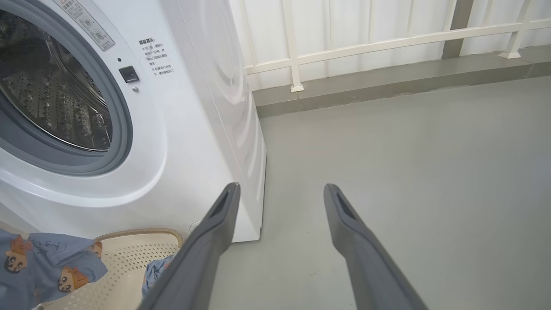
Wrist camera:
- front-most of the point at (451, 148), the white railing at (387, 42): the point at (451, 148)
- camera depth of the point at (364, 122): 891 mm
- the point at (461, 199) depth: 518 mm
